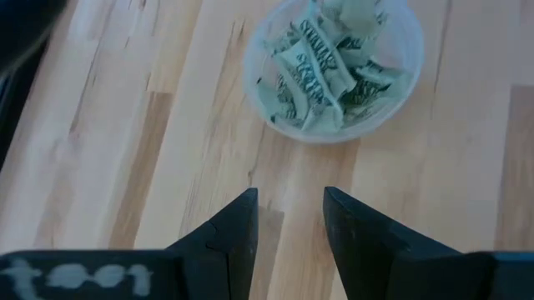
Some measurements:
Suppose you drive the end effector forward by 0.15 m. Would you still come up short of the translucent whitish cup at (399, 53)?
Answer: Nope
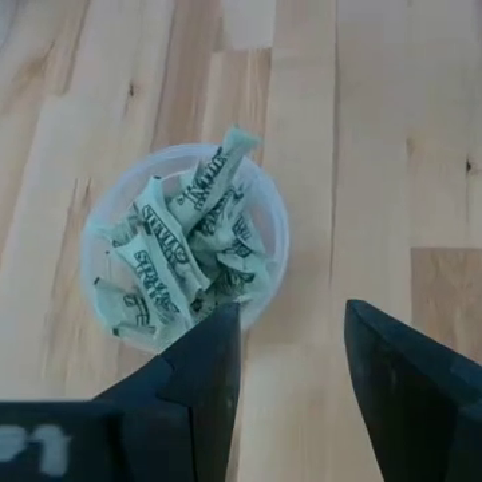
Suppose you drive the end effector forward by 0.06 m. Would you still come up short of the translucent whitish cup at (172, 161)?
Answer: Yep
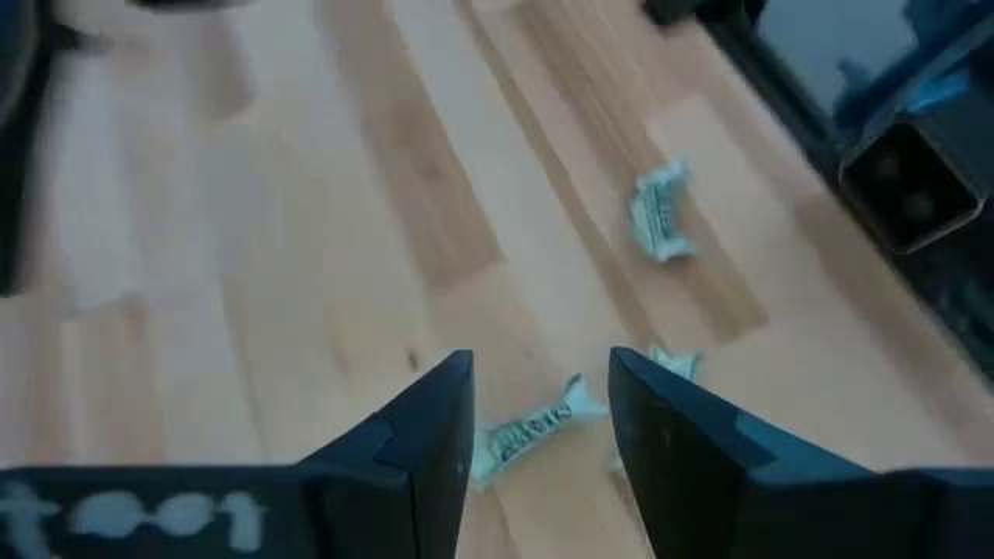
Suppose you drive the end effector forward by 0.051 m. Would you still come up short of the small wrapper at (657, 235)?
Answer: Yep
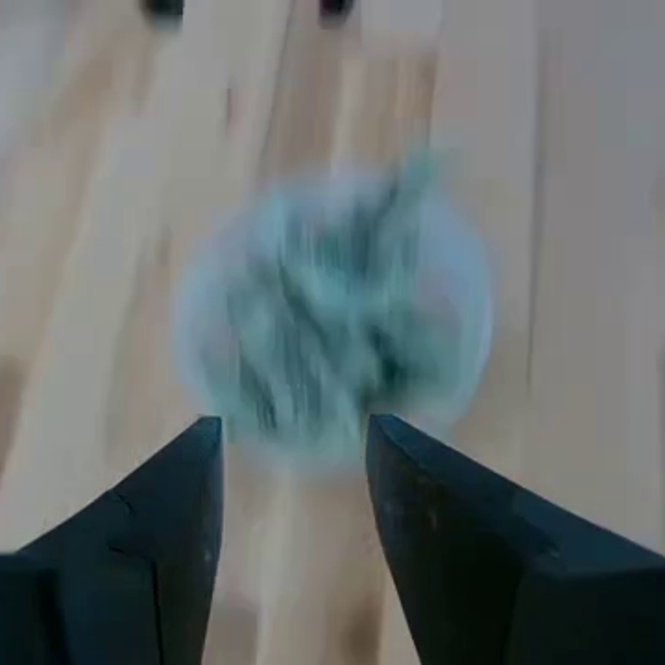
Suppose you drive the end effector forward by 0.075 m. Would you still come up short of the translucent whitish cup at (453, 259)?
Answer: Yep
